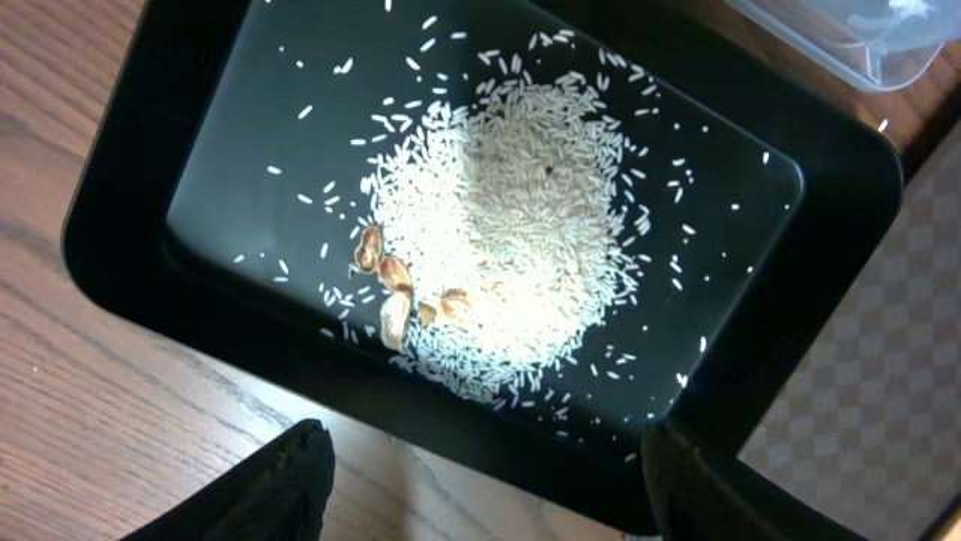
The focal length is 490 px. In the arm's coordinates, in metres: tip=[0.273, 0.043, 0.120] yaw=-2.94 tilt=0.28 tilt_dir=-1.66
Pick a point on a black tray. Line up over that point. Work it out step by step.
Black tray: pixel (155, 241)
Going straight down, the gripper lands at: (459, 294)
Error right in the image: about -0.130 m
Error up in the image: about 0.023 m
Image right, in the arm's axes = (cos(yaw), sin(yaw)) = (cos(-2.94), sin(-2.94)) = (-0.980, -0.200)
Image up, in the arm's axes = (-sin(yaw), cos(yaw)) = (0.200, -0.980)
Move = error right * image right + error up * image up = -0.130 * (-0.980, -0.200) + 0.023 * (0.200, -0.980) = (0.132, 0.003) m
Target = tip + move = (0.273, 0.043) + (0.132, 0.003) = (0.405, 0.046) m
Distance to move = sqrt(0.132^2 + 0.003^2) = 0.132 m
Lined up before moving (within 0.02 m)? 0.132 >= 0.02, so no
